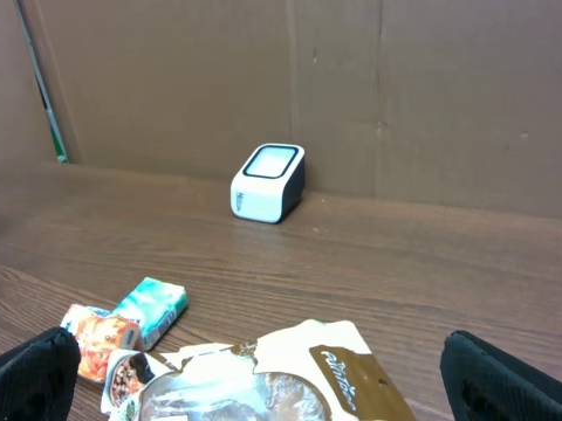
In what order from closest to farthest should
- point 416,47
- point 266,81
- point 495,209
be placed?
1. point 416,47
2. point 495,209
3. point 266,81

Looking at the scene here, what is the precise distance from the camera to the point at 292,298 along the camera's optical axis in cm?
41.0

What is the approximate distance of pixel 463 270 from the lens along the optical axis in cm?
44.1

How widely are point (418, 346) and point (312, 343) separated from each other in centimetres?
9.9

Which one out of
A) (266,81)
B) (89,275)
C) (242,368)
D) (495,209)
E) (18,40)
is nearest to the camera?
(242,368)

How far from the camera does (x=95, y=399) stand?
0.302 m

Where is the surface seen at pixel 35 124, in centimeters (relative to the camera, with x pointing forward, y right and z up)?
(100.2, -67.3, 23.6)

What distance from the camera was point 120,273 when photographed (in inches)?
18.68

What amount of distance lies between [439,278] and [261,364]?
0.782 feet

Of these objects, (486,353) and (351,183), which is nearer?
(486,353)

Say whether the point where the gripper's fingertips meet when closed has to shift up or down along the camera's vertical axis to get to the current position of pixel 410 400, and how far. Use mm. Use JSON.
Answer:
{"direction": "down", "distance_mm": 110}

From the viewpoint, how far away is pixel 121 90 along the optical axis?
2.627 ft

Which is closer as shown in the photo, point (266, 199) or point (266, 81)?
point (266, 199)

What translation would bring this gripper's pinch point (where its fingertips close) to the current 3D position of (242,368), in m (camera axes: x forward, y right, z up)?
(0.198, -0.025, -0.089)

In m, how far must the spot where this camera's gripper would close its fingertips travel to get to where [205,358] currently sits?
0.238

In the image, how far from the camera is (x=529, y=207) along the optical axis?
1.812ft

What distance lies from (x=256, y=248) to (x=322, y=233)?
0.098 m

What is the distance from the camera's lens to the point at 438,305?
1.276 feet

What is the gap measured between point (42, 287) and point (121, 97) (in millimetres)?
495

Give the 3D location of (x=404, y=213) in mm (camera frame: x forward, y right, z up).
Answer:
(580, 185, -4)

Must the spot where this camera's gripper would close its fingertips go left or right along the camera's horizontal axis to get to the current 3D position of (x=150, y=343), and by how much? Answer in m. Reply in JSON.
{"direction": "left", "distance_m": 0.116}

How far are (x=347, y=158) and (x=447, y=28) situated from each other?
9.02 inches

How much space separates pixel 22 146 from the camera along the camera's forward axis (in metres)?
0.983

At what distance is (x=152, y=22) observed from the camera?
69.6cm

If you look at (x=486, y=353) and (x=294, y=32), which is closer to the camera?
(x=486, y=353)

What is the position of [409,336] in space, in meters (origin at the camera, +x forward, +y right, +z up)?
(0.353, 0.117, -0.115)

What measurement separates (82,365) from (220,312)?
0.455 ft
